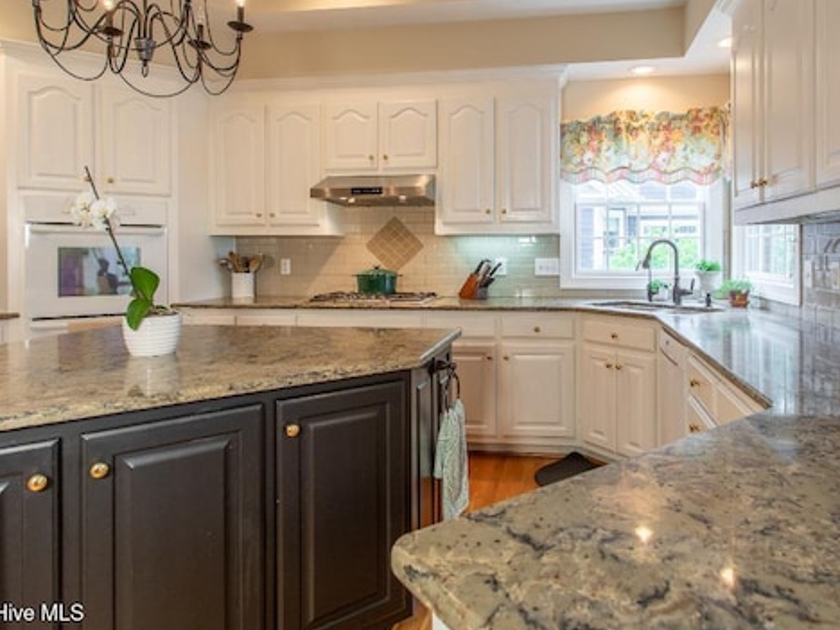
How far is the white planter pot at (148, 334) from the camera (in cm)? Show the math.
Endpoints: (122, 334), (180, 334)
Real size ≈ 17.7 cm
Size in pixels = 180 - 122 = 58 px
Focal length ≈ 510 px
Depth = focal length × real size / size in pixels = 510 × 17.7 / 58 = 155.6 cm
